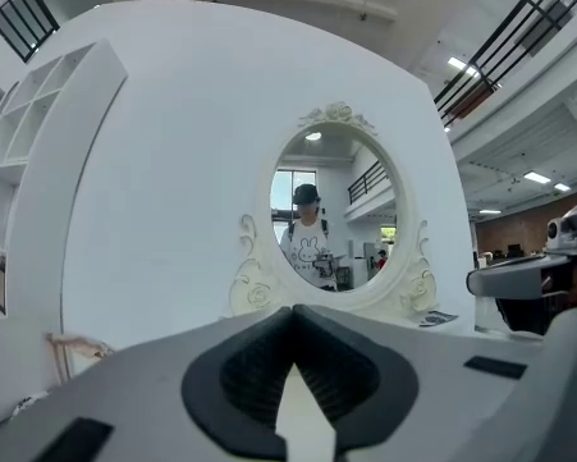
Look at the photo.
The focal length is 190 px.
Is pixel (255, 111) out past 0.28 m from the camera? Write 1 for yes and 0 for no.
1
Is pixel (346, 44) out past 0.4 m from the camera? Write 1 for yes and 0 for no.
1
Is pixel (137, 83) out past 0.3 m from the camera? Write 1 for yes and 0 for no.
1
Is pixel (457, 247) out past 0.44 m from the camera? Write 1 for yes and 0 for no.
1
